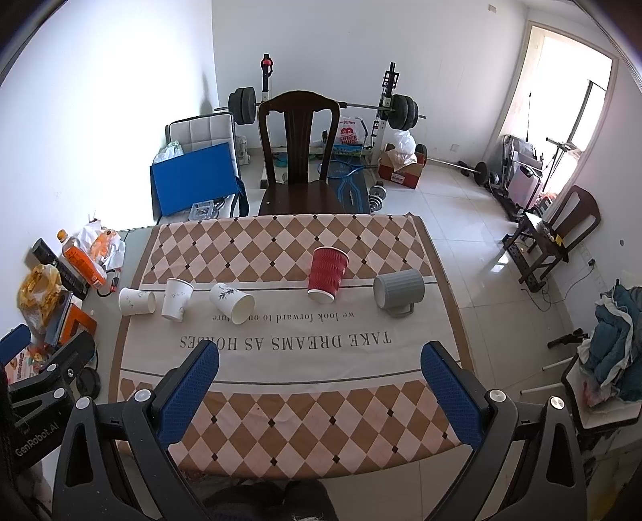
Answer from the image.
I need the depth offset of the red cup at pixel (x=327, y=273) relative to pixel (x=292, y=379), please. Seen from the camera, the red cup at pixel (x=327, y=273) lies further off than pixel (x=292, y=379) by about 7.6 cm.
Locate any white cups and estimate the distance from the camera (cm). (x=136, y=302), 49.6 cm
